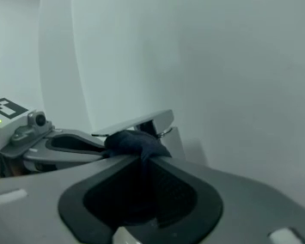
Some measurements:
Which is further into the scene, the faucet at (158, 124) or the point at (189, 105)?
The point at (189, 105)

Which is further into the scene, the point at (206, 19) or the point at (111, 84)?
The point at (111, 84)

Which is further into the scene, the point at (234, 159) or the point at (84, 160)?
The point at (234, 159)

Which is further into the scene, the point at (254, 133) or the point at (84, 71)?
The point at (84, 71)

